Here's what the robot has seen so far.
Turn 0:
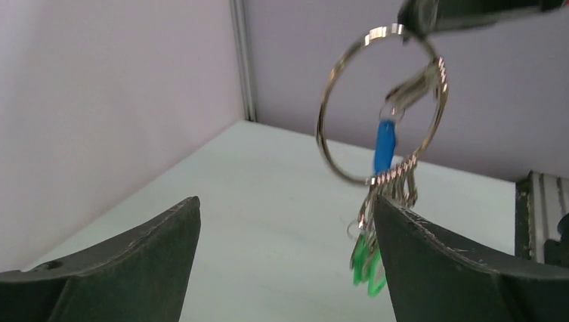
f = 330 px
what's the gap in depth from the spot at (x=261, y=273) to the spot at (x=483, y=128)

17.5 cm

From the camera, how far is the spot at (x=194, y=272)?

51.8 cm

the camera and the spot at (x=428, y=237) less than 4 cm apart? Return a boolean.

False

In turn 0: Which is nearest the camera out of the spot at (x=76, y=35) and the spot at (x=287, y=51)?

The spot at (x=76, y=35)

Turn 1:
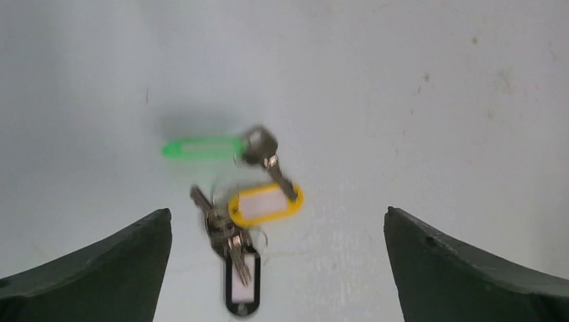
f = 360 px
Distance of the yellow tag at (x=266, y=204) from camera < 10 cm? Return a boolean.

False

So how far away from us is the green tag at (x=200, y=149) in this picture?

22.5 cm

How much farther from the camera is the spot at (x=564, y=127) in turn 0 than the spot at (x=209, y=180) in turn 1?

38.0 cm

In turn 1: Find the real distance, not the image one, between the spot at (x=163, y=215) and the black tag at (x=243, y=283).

10.6 cm

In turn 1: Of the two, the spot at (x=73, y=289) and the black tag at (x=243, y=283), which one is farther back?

The black tag at (x=243, y=283)

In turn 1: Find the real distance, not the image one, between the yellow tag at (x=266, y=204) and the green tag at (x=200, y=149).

5.3 cm

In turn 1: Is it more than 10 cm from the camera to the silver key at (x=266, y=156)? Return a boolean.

True

